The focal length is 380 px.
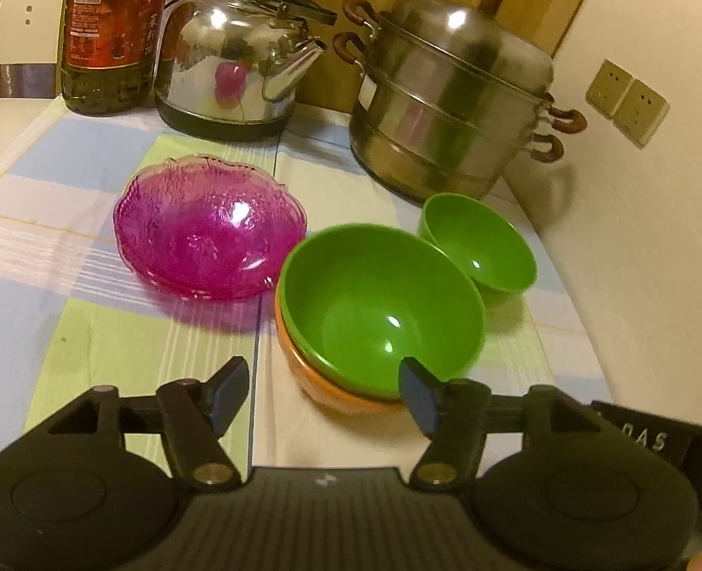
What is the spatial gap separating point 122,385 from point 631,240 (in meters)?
0.64

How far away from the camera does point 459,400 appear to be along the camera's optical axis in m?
0.10

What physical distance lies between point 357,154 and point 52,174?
0.44 meters

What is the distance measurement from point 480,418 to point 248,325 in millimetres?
275

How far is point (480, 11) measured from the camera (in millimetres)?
382

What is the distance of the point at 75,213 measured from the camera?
0.33 metres

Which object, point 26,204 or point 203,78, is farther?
point 203,78

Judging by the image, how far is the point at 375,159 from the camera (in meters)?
0.53

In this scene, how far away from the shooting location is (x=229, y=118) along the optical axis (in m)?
0.47

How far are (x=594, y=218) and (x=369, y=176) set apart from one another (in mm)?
375

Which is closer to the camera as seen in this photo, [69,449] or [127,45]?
[69,449]

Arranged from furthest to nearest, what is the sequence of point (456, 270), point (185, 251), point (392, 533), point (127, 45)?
point (127, 45), point (185, 251), point (456, 270), point (392, 533)

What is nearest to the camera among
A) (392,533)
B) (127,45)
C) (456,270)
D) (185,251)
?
(392,533)

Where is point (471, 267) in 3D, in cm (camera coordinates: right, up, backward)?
(15.3, 2.2, -46.7)

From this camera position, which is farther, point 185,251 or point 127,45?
point 127,45

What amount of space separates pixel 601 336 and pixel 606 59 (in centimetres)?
47.4

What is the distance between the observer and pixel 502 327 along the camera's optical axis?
1.453 ft

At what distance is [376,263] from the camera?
0.32 metres

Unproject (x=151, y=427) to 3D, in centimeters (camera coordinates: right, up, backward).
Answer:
(-5.2, -3.8, -8.5)

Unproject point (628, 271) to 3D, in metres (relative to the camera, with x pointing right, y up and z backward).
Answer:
(0.407, 0.016, -0.448)

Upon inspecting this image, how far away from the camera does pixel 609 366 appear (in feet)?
1.50

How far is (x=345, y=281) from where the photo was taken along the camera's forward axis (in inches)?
12.57

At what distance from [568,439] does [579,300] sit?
570 mm
